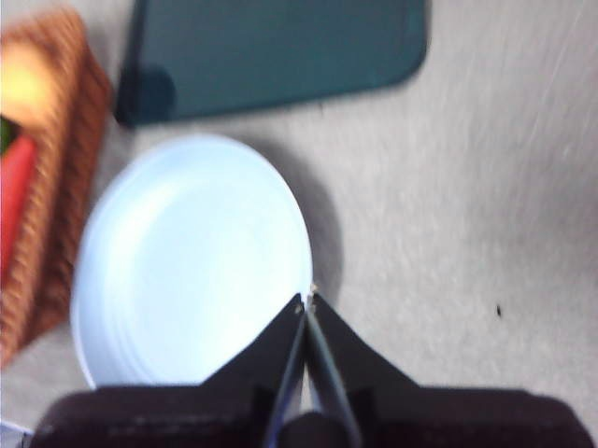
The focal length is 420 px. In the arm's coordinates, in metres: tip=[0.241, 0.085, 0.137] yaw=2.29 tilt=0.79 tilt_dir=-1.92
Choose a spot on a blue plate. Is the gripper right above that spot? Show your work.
Blue plate: pixel (187, 262)
Going straight down, the gripper lands at: (407, 339)
Offset right in the image ≈ -0.153 m
Offset up in the image ≈ 0.053 m
Image right, in the arm's axes = (cos(yaw), sin(yaw)) = (cos(2.29), sin(2.29)) = (-0.659, 0.752)
Image up, in the arm's axes = (-sin(yaw), cos(yaw)) = (-0.752, -0.659)
Move = offset right × image right + offset up × image up = -0.153 × (-0.659, 0.752) + 0.053 × (-0.752, -0.659) = (0.061, -0.150) m
Target = tip + move = (0.241, 0.085) + (0.061, -0.150) = (0.302, -0.065) m
Length of the move = √(0.061² + (-0.150)²) = 0.162 m
Lined up (within 0.02 m)? 0.162 ≥ 0.02, so no
